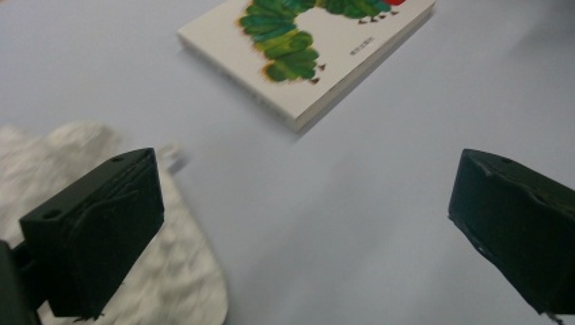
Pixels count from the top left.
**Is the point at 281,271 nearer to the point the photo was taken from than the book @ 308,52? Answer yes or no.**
Yes

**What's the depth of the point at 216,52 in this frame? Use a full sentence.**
The point at 216,52 has a depth from the camera of 23.0 cm.

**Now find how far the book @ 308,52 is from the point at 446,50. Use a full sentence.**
The point at 446,50 and the book @ 308,52 are 11.0 cm apart.

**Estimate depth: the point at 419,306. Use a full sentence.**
The camera is separated from the point at 419,306 by 14.7 cm.

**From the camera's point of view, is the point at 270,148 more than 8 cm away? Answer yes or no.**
Yes

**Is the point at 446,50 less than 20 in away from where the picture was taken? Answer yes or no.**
Yes

